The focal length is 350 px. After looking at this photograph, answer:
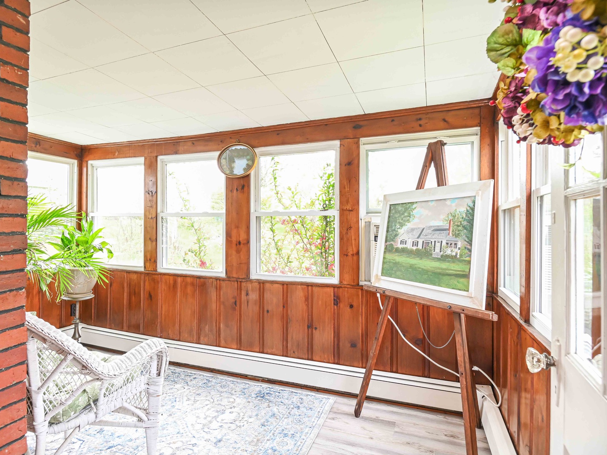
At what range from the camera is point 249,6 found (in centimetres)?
148

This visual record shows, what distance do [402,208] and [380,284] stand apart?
56 centimetres

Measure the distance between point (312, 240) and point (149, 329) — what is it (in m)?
2.08

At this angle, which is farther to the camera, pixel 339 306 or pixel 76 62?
pixel 339 306

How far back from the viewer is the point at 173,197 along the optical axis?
3.75 metres

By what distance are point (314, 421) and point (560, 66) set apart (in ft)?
8.64

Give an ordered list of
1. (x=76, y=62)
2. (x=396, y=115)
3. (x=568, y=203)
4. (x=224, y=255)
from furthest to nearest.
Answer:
1. (x=224, y=255)
2. (x=396, y=115)
3. (x=76, y=62)
4. (x=568, y=203)

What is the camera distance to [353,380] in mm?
2945

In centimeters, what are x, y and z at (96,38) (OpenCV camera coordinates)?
(-104, -95, 171)

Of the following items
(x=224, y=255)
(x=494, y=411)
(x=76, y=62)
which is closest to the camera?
(x=76, y=62)

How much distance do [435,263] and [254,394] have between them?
6.08 ft

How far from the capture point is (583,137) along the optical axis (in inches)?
23.1

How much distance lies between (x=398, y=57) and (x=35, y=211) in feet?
8.71

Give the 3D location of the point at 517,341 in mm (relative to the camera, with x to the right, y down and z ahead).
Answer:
(1160, 622, 1947)

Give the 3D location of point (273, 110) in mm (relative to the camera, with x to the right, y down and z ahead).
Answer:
(-242, -943, 2795)

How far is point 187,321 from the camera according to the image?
11.7 ft

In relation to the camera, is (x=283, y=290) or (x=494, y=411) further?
(x=283, y=290)

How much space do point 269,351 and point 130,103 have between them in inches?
95.2

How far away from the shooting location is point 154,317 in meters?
3.70

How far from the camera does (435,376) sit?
9.08 feet

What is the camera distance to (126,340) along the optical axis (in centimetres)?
376

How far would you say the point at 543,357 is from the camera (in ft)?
3.63

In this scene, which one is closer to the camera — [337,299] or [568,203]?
[568,203]
